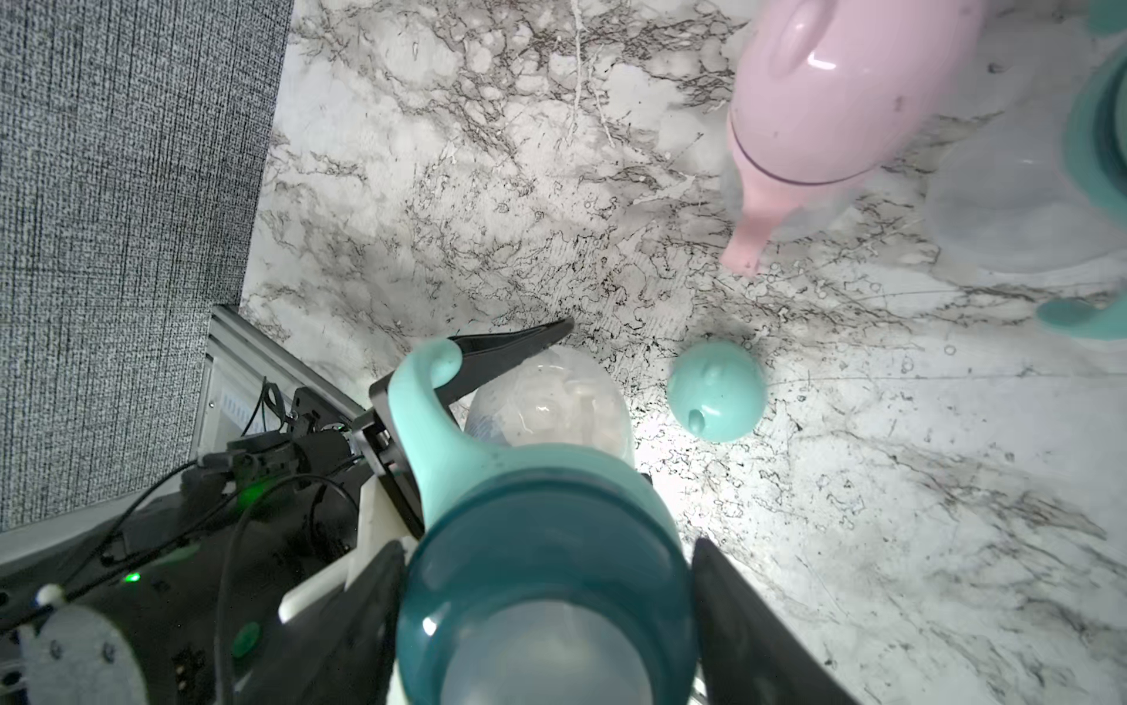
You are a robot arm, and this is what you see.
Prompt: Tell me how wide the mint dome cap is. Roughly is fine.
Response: 6 cm

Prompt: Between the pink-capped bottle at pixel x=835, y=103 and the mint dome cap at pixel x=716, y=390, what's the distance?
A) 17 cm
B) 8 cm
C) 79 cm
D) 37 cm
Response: A

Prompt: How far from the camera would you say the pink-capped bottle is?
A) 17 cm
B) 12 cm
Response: B

